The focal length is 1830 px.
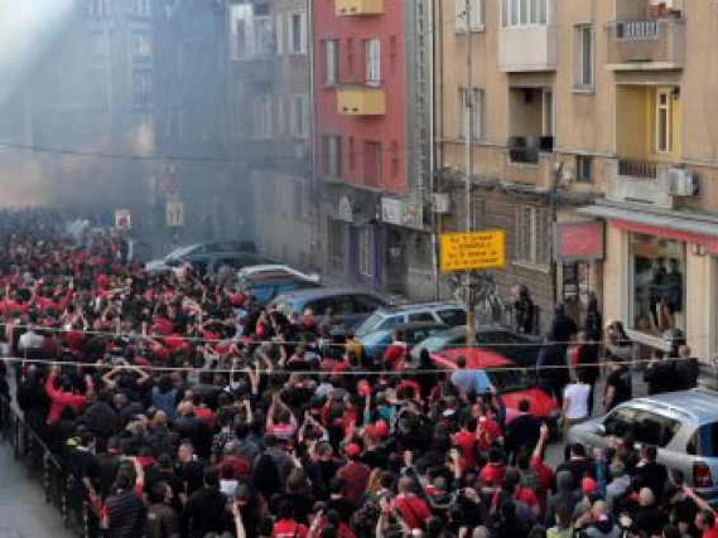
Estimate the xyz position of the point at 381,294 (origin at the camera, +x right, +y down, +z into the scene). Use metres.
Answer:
(0.62, 0.68, 49.78)

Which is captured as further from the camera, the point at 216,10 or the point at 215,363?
the point at 216,10

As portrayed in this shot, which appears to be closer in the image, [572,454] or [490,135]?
[572,454]

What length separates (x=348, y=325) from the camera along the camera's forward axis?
116 ft

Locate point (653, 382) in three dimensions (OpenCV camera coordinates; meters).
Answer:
(4.27, 1.65, 26.55)

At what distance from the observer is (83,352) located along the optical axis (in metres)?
28.5

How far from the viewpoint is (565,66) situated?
122 ft

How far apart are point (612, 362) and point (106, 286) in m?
13.4

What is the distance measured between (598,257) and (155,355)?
35.9 ft

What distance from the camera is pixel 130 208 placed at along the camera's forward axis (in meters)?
75.9

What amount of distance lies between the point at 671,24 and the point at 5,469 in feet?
45.9

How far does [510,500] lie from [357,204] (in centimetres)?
3609

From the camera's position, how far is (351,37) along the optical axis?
52.4m

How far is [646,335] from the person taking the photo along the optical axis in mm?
34076

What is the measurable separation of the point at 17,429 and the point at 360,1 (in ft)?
84.0

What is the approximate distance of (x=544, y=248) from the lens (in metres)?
38.8

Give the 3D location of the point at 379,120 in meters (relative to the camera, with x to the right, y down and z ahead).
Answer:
(0.55, -4.04, 49.83)

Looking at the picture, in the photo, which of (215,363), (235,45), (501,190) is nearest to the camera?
(215,363)

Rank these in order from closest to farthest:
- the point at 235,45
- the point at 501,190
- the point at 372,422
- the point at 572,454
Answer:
1. the point at 572,454
2. the point at 372,422
3. the point at 501,190
4. the point at 235,45

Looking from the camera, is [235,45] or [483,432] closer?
[483,432]

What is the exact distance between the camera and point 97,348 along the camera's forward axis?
2861cm

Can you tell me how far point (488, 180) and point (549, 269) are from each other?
3.93 metres

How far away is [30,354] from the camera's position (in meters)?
27.7
